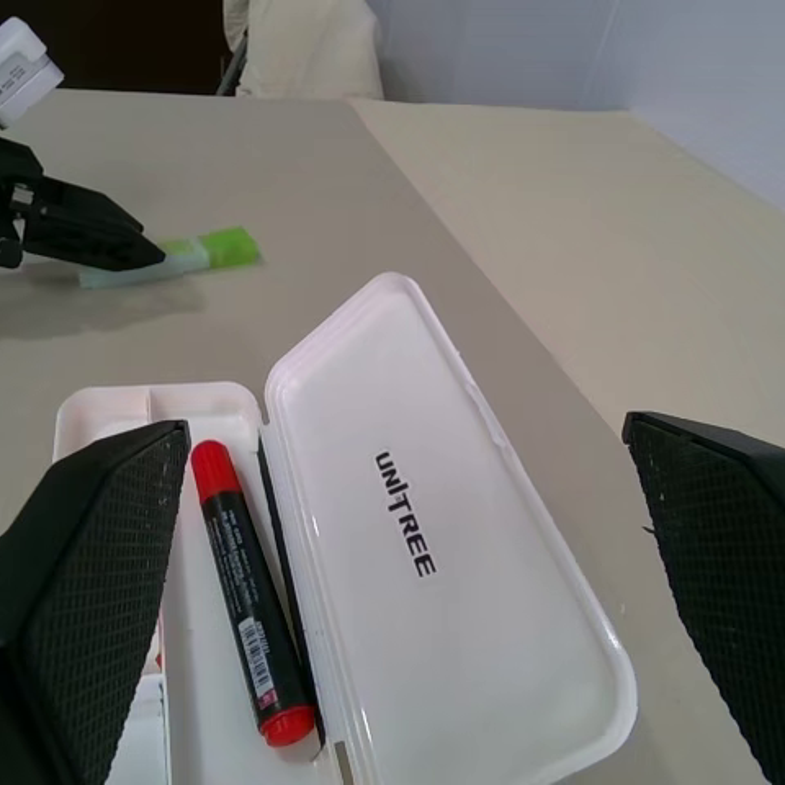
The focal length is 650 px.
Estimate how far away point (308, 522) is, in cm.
25.8
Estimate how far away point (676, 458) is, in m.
0.088
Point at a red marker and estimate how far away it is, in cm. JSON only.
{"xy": [285, 712], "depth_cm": 20.4}
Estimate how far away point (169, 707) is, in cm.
21.3
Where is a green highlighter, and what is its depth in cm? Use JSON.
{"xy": [229, 246], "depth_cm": 43.3}
